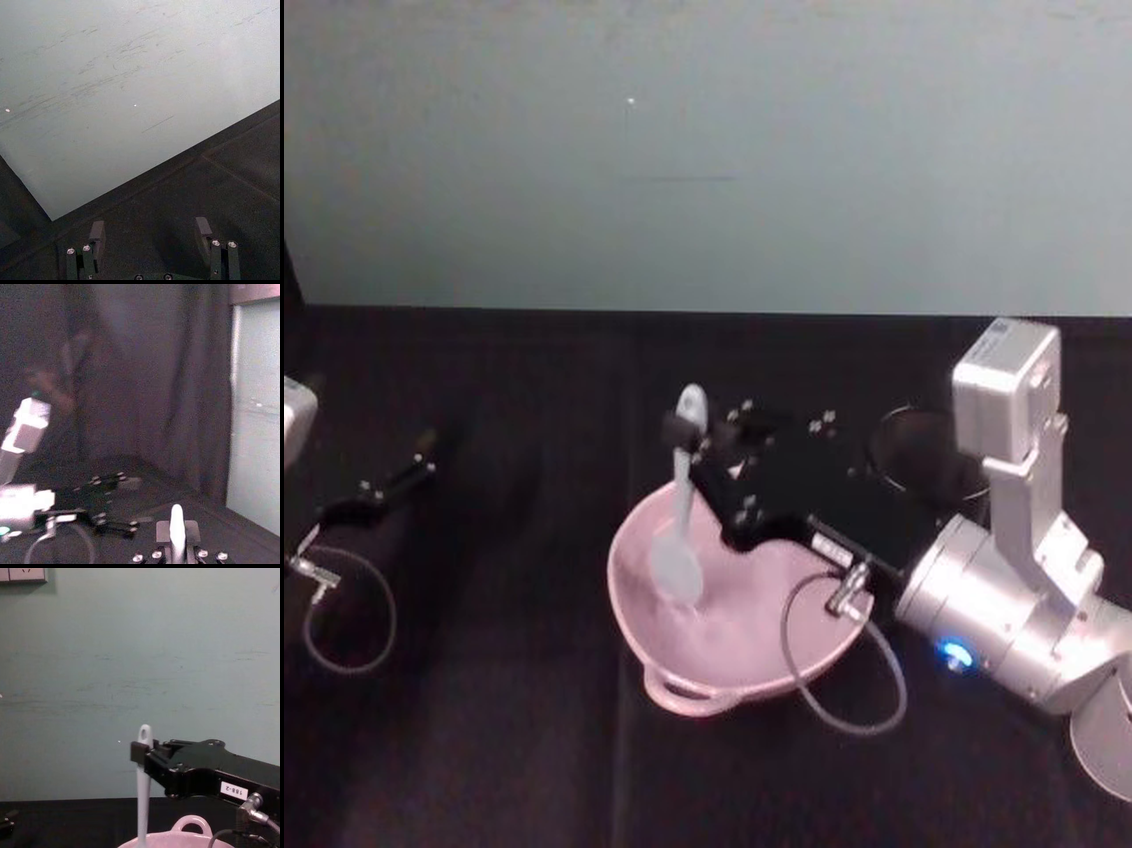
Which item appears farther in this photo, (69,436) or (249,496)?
(249,496)

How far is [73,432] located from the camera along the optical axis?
822 millimetres

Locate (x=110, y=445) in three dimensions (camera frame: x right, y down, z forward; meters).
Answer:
(-0.090, 0.066, 0.879)

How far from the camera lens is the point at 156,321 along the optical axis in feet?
2.638

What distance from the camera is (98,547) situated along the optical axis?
0.469 meters

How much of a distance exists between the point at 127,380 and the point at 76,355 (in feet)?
0.526

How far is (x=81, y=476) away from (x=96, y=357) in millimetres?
329

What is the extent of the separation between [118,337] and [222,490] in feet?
1.945

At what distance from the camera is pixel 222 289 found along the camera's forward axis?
0.808m

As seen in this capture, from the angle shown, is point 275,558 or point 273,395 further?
point 273,395

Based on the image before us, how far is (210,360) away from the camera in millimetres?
849

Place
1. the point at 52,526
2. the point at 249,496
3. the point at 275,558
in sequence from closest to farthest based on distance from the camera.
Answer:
the point at 52,526, the point at 275,558, the point at 249,496

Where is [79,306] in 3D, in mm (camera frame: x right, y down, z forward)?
(-154, -303, 726)

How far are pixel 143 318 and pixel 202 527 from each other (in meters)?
0.576

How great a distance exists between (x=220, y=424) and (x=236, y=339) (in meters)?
0.272

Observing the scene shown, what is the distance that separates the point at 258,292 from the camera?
737 mm

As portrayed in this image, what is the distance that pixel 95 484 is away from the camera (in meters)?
0.413

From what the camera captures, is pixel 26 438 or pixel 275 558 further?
pixel 275 558

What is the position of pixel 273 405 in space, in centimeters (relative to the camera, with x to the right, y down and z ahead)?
(38.3, -5.3, 77.9)

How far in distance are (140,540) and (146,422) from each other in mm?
453

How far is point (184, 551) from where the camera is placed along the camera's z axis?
0.141 m

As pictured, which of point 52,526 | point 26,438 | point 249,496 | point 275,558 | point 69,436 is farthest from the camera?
point 249,496

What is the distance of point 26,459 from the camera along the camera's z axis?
2.593 feet
